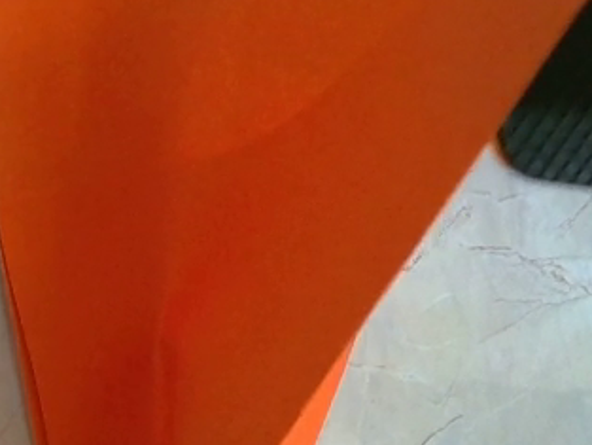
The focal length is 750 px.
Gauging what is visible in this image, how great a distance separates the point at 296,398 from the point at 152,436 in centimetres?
2.9

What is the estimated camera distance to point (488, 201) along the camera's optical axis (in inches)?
6.44

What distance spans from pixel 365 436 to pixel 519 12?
8.4 cm

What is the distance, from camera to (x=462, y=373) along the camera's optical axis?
15.6 cm

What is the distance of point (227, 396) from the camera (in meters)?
0.075

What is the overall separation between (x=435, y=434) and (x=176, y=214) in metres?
0.083

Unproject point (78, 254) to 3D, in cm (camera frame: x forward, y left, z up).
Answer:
(8.5, 2.5, -0.4)

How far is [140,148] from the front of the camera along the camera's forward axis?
0.088 metres

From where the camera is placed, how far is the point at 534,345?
18.0 centimetres

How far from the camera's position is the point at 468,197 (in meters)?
0.157

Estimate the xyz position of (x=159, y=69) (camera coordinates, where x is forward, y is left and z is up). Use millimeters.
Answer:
(88, 16, 18)

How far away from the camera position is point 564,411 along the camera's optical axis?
0.193 metres

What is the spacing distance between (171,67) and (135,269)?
24 millimetres

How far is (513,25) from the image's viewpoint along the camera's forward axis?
0.220 ft

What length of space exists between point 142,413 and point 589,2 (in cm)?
6.3

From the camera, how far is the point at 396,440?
0.138 m

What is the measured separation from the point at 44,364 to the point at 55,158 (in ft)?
0.078

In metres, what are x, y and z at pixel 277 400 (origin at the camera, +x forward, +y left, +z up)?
(0.070, 0.002, -0.017)
